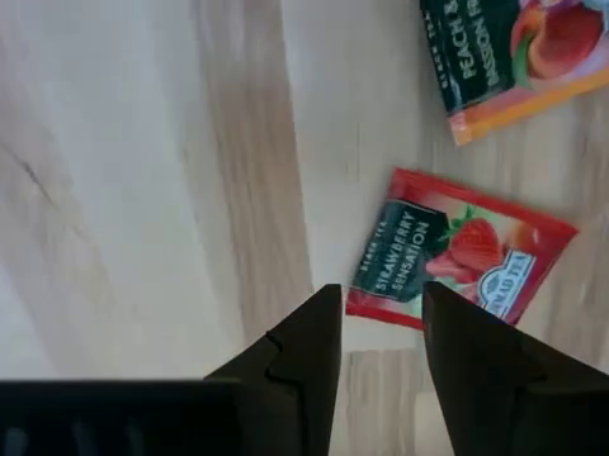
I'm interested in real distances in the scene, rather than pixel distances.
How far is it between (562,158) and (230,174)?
0.121 meters

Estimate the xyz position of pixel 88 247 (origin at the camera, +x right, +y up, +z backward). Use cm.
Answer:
(-8.6, -0.8, -17.5)

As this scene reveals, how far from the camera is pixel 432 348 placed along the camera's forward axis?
0.092 m

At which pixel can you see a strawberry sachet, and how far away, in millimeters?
(459,265), 160 millimeters

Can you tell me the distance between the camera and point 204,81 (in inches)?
5.58

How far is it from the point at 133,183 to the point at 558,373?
0.491 feet

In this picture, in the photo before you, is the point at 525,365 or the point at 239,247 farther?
the point at 239,247

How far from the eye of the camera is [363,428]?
20.8 centimetres

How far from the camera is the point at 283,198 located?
15.7 cm

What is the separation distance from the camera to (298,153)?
0.490 feet

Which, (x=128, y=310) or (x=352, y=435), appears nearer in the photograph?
(x=128, y=310)

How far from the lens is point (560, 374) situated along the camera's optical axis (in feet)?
0.185

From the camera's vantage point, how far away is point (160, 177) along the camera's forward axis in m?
0.158

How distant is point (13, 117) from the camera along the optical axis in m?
0.154

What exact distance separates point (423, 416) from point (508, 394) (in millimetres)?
163

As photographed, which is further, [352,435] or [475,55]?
[352,435]

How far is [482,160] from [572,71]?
3.9 cm

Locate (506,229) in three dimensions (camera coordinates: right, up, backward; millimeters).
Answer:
(78, -1, -152)
